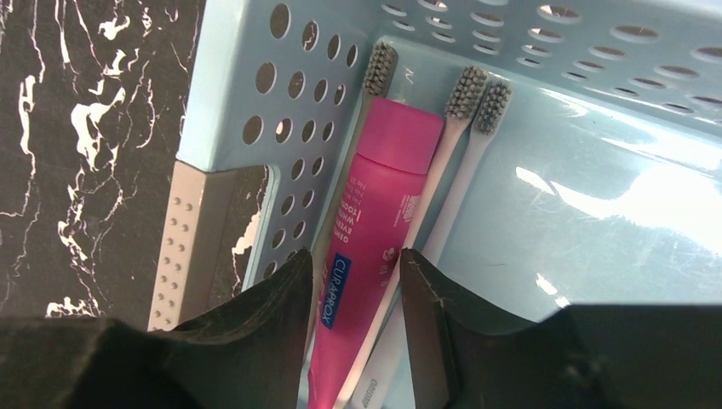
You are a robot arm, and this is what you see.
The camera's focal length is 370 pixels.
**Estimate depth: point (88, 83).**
About 21.3 centimeters from the camera.

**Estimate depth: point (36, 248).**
About 26.1 centimeters from the camera.

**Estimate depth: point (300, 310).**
About 11.9 centimeters from the camera.

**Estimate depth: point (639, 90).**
About 10.6 centimeters from the camera.

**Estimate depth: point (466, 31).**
About 11.1 centimeters from the camera.

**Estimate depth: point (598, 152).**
About 13.6 centimeters from the camera.

